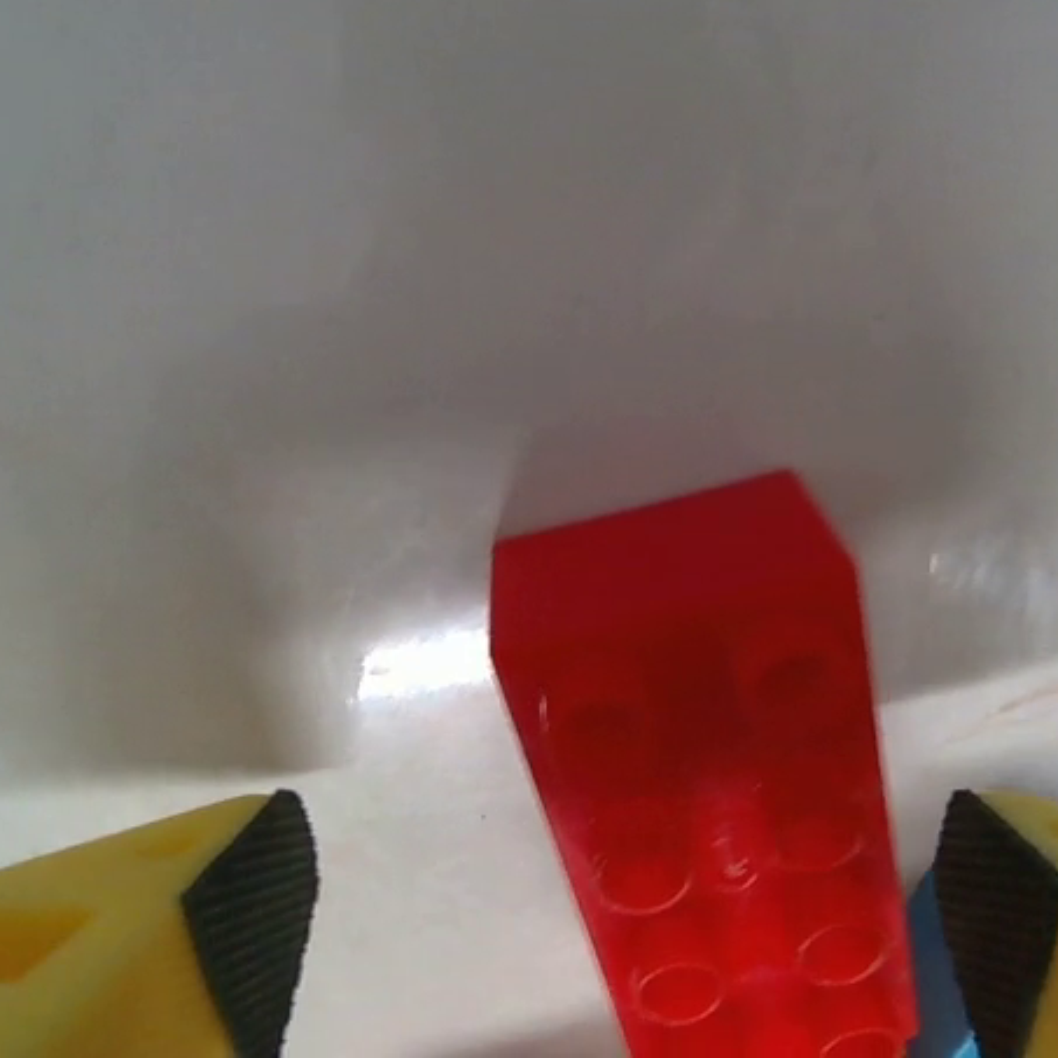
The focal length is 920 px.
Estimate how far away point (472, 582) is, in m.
0.094
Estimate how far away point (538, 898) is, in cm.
11.3
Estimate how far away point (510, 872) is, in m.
0.111
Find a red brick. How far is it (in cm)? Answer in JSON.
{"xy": [706, 734], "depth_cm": 8.1}
